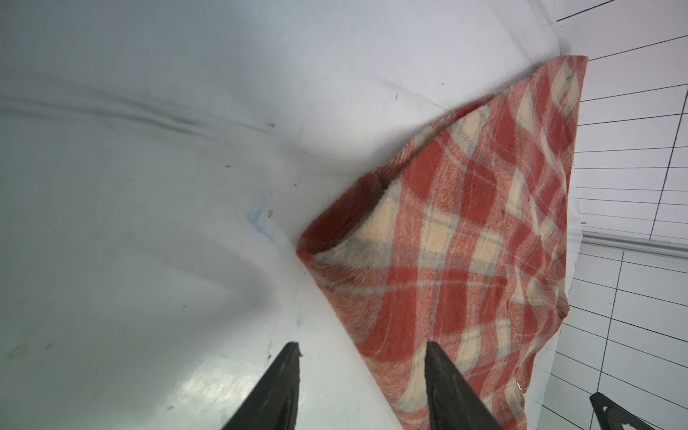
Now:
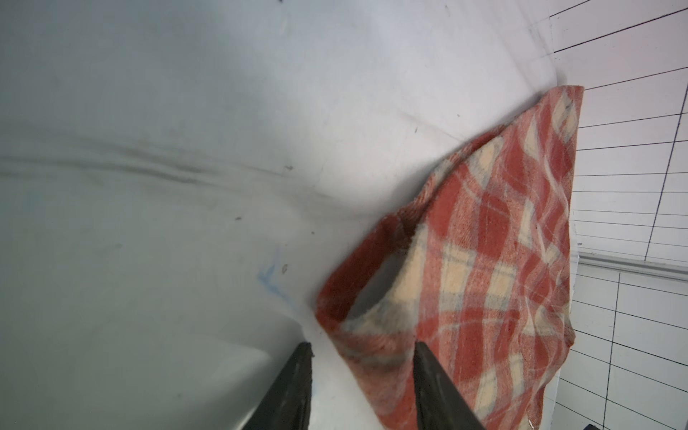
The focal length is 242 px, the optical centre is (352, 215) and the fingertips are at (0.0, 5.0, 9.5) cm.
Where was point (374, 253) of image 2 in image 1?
[353, 207]
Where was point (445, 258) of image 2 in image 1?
[426, 219]
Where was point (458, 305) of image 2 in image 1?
[439, 264]
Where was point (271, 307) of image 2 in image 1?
[258, 245]
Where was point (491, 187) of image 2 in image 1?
[478, 156]
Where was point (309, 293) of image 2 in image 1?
[292, 236]
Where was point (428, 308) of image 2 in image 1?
[403, 258]
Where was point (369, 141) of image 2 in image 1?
[349, 105]
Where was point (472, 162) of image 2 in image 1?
[454, 129]
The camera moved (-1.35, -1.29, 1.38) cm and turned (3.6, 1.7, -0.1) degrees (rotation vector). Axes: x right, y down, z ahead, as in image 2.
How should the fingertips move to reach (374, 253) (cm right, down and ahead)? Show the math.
Match in image 1: (353, 207)
Lens distortion: small, but non-square pixels can throw off triangulation
Depth ≈ 11.9 cm
Right of the camera ≈ 1.1 cm
Down from the camera ≈ 1.7 cm
Offset = (right, down, depth) - fingertips = (1.1, 1.7, 11.9) - (0.0, 5.0, 9.5) = (1.1, -3.3, 2.4) cm
Would the fingertips close on that exact spot? no
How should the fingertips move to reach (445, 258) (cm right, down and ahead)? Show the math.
Match in image 1: (426, 219)
Lens distortion: small
Without the rotation = (426, 219) rotated by (-3.6, -1.7, 0.1) degrees = (418, 234)
Disparity in x = 418 - 445 = -27 px
Pixels from centre = 418 - 352 = 66 px
Depth = (focal length * move right - pixels from centre * move ahead) / disparity = (242 * (-1.35) - 66 * 1.38) / (-27) = (-326.7 - 91.08) / (-27) = -417.78 / (-27) = 15.5 cm
Right of the camera ≈ 6.0 cm
Down from the camera ≈ 2.6 cm
Offset = (right, down, depth) - fingertips = (6.0, 2.6, 15.5) - (0.0, 5.0, 9.5) = (6.0, -2.4, 6.0) cm
Would the fingertips close on that exact spot? no
